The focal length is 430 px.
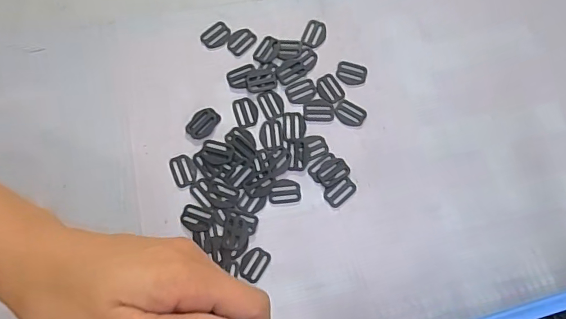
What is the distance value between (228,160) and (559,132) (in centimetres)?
34.4

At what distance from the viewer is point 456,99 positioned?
459 mm

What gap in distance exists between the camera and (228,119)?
1.461 feet

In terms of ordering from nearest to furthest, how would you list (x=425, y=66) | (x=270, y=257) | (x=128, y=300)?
(x=128, y=300) < (x=270, y=257) < (x=425, y=66)

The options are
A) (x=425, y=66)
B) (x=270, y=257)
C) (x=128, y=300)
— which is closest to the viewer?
(x=128, y=300)

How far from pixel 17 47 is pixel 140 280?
0.398 m

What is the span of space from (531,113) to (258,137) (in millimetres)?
291

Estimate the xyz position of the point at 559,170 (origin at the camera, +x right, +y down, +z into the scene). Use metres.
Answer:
(0.279, 0.011, 0.431)

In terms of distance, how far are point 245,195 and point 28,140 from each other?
0.228 meters

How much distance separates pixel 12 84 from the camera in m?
0.454

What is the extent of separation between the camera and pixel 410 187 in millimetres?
435

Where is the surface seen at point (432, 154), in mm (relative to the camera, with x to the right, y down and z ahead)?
(155, -5, 443)

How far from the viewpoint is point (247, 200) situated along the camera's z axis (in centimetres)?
42.8

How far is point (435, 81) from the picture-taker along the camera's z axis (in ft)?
1.522

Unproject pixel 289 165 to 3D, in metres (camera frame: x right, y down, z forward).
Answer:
(0.007, 0.006, 0.436)

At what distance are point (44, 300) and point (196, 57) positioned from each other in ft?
1.086

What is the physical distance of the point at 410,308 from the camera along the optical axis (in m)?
0.408

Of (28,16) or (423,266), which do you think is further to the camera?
(28,16)

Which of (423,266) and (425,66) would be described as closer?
(423,266)

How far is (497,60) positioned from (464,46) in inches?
1.56

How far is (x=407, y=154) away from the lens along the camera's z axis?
1.455 ft

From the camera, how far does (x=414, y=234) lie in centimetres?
42.4

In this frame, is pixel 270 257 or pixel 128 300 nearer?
pixel 128 300
